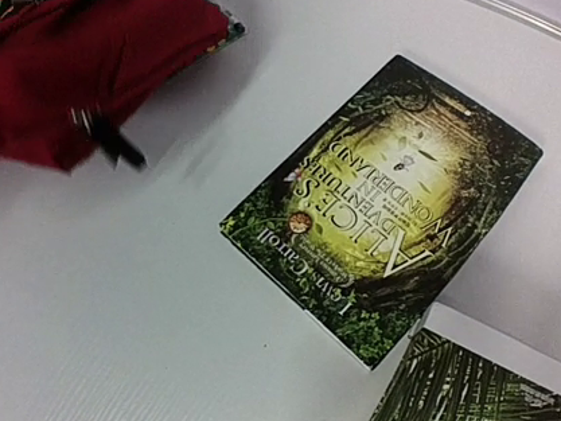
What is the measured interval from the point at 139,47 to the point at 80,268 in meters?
0.185

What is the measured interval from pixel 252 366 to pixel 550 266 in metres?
0.229

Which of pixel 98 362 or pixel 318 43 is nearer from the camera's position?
pixel 98 362

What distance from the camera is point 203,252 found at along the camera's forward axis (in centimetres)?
34.7

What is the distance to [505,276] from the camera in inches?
12.04

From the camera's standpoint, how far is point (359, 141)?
356 mm

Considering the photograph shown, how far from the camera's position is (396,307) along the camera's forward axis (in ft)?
0.977

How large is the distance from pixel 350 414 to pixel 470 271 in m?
0.130

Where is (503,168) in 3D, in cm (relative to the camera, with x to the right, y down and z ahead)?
(17.2, -3.3, 32.9)

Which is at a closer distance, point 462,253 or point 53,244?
point 462,253

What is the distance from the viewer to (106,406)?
30.4cm

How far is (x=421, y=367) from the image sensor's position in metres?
0.254

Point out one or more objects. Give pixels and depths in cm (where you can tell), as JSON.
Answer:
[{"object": "bag", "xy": [11, 93]}, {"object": "green Alice book", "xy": [388, 201], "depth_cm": 33.1}]

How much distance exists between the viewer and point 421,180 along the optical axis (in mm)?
334

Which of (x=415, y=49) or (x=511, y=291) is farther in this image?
(x=415, y=49)

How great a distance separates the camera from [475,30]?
0.408 meters

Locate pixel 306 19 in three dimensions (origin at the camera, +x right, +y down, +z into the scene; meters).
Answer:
(0.029, -0.192, 0.441)

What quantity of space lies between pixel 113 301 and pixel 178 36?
0.218 m
